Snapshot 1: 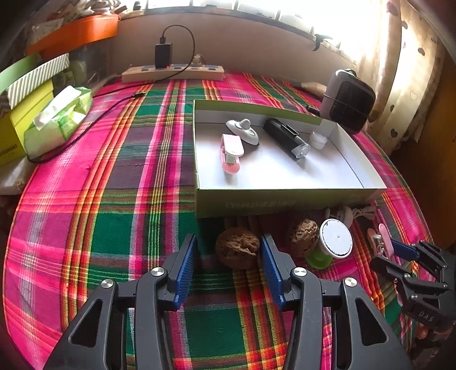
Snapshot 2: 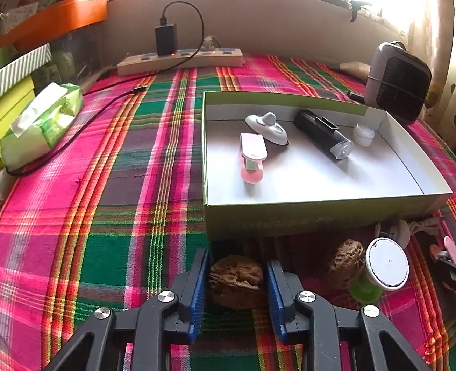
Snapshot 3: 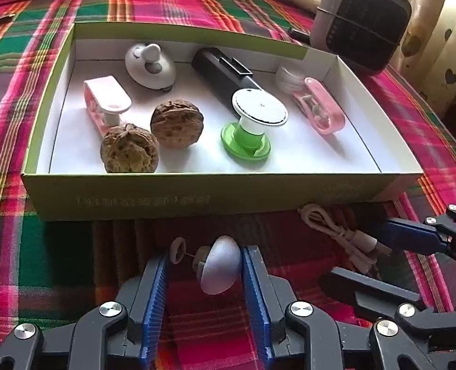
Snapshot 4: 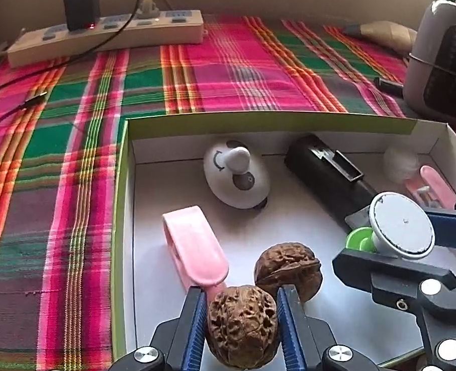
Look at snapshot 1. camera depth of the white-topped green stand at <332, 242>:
11 cm
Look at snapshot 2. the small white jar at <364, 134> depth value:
21 cm
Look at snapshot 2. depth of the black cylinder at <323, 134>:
19 cm
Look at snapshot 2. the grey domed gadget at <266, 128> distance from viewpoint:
18 cm
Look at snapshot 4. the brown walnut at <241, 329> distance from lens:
9 cm
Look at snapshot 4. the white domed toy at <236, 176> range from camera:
16 cm
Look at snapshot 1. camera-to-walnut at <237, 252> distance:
11 cm
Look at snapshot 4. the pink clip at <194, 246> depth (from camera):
13 cm
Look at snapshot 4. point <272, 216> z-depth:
17 cm
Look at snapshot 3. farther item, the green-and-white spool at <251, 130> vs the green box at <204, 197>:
the green-and-white spool
